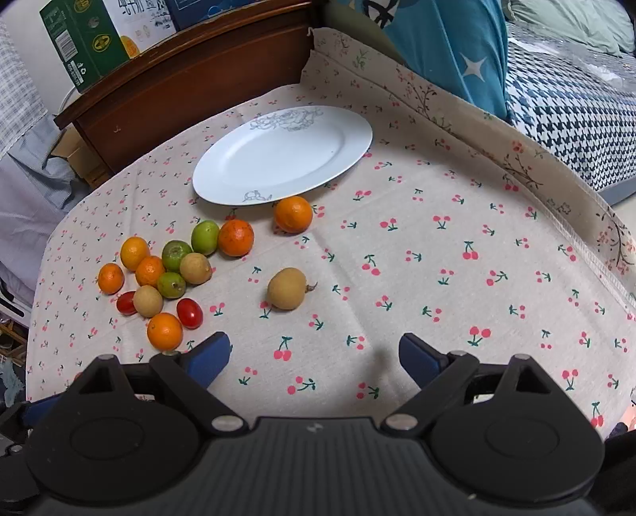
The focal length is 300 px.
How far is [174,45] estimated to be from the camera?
1.009 feet

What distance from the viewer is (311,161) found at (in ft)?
0.943

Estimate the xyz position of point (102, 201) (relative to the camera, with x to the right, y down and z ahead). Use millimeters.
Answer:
(-346, -108, 383)

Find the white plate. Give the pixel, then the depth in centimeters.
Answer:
(282, 155), 30.8 centimeters

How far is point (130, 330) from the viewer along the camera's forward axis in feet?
0.755

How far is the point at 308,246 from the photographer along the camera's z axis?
0.776 ft

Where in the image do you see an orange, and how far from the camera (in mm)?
[293,214], 234 mm

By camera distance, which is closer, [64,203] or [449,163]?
[449,163]

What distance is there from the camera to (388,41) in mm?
234

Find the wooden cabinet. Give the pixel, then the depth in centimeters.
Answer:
(190, 83), 37.8 centimeters

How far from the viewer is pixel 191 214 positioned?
0.988ft

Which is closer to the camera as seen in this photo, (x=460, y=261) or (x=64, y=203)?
(x=460, y=261)

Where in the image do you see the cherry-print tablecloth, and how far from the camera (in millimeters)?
(456, 270), 195 millimeters

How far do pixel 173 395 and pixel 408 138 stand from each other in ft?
1.034

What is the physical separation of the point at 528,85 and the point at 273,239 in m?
0.347

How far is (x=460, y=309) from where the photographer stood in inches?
7.02

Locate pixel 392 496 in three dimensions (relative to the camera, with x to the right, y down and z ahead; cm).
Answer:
(1.3, 3.7, 3.6)

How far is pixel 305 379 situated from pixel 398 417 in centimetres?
12.7

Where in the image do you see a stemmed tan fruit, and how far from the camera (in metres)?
[286, 293], 0.196 metres

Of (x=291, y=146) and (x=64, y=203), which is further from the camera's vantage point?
(x=64, y=203)

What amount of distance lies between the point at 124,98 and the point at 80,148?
0.253 m

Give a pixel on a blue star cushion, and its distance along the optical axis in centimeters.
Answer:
[449,52], 17.3 centimeters

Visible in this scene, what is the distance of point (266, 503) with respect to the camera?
35 millimetres
